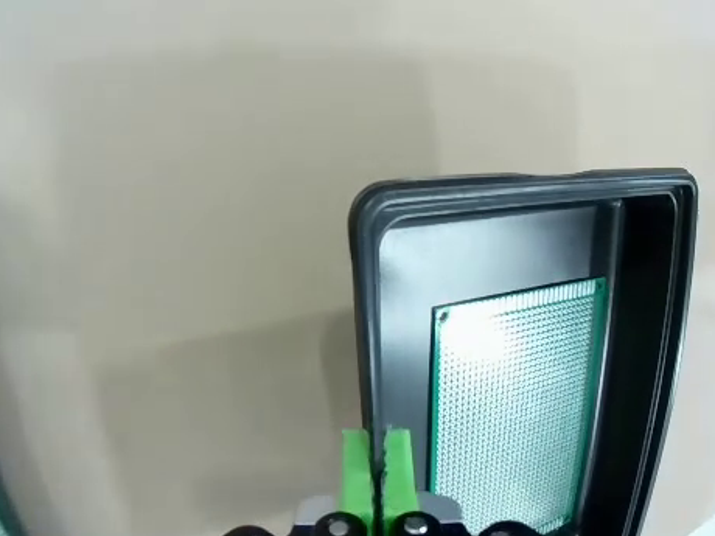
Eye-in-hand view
**Give me the depth of the BCB seen at x=521, y=400.
A. 58mm
B. 179mm
C. 102mm**
B.

**From the camera's point of view, is the spot at pixel x=681, y=334 more than 110mm away?
A. Yes
B. No**
A.

**Taking 300mm as the threshold, is the spot at pixel x=537, y=213 beyond it from the camera?
A. No
B. Yes**
A.

**Compute the depth of the spot at pixel x=487, y=28 in camera coordinates.
A. 236mm
B. 427mm**
A.

